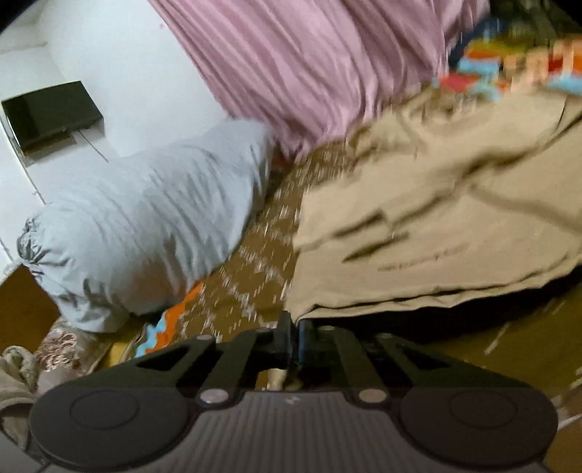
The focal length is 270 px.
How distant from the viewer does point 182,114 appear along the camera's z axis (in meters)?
1.296

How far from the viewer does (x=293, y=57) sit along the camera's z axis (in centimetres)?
93.6

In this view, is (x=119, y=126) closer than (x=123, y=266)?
No

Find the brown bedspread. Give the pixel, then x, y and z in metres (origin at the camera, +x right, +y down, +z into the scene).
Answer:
(254, 262), at (-0.080, 0.018, 0.557)

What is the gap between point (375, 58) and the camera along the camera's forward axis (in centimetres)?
93.6

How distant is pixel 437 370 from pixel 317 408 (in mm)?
39

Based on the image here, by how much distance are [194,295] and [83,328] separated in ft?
1.104

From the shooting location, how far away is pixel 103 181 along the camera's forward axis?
0.609 meters

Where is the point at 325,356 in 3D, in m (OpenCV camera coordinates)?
(0.012, 0.039, 0.097)

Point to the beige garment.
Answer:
(435,218)

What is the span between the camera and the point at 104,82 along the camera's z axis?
1.201 m

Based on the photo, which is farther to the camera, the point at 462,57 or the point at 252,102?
the point at 252,102

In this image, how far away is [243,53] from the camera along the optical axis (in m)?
0.996

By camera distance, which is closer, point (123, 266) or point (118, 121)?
point (123, 266)

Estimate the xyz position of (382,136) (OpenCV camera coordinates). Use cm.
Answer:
(19.0, -24.7, 51.7)

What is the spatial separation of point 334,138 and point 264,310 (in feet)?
2.501

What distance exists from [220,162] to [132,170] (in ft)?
0.917

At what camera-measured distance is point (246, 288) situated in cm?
47.7

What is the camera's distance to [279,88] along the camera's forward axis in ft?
3.488
